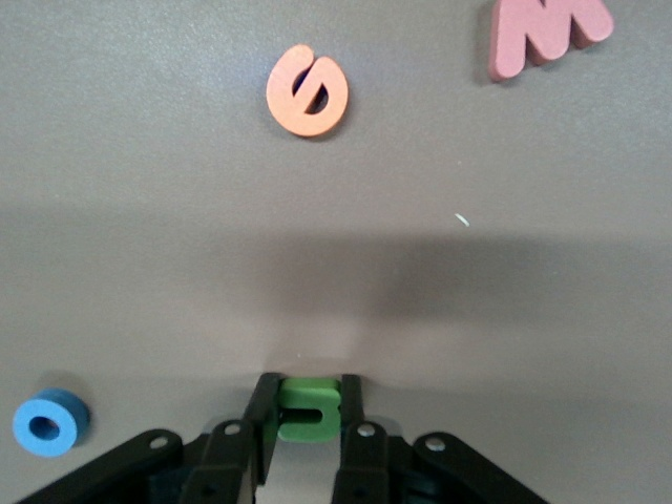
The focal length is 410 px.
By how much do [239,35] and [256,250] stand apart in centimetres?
7.1

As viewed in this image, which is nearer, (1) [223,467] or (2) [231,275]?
(1) [223,467]

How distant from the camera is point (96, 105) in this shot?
0.136 m

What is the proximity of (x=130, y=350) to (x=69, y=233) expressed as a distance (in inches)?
1.90

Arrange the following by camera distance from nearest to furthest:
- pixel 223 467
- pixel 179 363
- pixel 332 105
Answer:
pixel 223 467 < pixel 332 105 < pixel 179 363

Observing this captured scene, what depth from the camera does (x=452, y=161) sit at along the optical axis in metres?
0.138

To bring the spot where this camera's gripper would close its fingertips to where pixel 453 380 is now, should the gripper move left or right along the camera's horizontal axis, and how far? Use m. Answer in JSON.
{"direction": "right", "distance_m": 0.054}

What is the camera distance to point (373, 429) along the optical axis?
11.7cm

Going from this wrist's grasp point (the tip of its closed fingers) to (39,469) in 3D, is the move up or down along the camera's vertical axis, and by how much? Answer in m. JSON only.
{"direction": "down", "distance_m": 0.029}

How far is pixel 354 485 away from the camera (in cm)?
8.9

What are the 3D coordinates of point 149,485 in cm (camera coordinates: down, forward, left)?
(5.8, 10.1, 4.7)

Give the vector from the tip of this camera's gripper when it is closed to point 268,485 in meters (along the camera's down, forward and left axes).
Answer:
(0.036, 0.002, 0.018)

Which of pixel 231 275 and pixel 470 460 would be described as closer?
pixel 470 460

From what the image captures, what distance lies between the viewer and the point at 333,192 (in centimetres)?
14.1

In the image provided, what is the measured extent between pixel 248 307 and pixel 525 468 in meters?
0.128

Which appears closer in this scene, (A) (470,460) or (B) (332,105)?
(A) (470,460)

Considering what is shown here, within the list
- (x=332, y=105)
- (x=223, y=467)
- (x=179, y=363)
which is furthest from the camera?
(x=179, y=363)

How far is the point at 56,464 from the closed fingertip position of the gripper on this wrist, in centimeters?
10.9

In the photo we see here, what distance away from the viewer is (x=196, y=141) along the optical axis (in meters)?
0.138

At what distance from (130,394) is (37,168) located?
0.090m

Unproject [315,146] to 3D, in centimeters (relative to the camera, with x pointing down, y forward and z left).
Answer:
(-3.6, 13.8, 0.8)

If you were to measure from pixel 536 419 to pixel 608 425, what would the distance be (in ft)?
0.094

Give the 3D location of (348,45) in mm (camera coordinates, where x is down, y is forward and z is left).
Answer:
(-67, 131, -3)

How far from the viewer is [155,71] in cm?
13.3

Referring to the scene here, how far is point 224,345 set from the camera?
15.3 cm

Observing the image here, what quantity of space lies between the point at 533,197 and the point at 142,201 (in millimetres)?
137

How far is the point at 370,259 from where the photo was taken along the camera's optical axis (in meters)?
0.146
